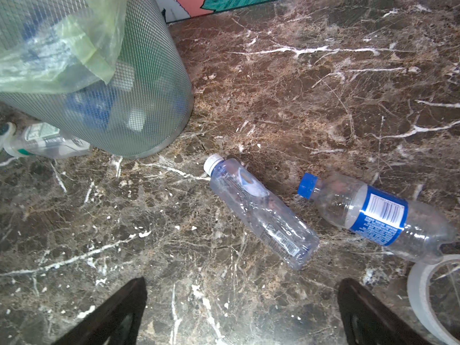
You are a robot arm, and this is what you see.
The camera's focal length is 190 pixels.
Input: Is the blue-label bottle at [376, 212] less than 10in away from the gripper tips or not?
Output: yes
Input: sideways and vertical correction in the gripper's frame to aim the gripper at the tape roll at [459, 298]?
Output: right by 10.0in, down by 5.0in
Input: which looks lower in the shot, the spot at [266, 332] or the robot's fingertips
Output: the spot at [266, 332]
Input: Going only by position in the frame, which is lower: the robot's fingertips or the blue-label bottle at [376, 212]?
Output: the robot's fingertips
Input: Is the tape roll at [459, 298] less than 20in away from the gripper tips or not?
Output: yes
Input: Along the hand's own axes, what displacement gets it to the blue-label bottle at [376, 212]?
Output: right by 5.9in, down by 1.5in, forward by 4.3in
